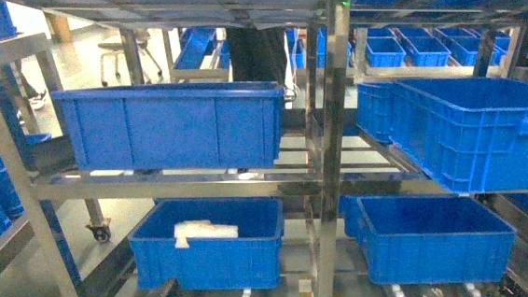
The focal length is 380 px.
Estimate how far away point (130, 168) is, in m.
0.845
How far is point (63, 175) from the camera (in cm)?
84.8
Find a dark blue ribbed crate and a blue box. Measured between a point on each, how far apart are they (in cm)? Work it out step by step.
Dark blue ribbed crate: pixel (481, 134), depth ≈ 67.1 cm
Blue box: pixel (243, 262), depth ≈ 107.5 cm
Gap across the image ≈ 57.6 cm
Depth gap = 107.5 - 67.1 = 40.4 cm
Distance = √(gap across the image² + depth gap²) = √(57.6² + 40.4²) = 70.4 cm
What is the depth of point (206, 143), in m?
0.826
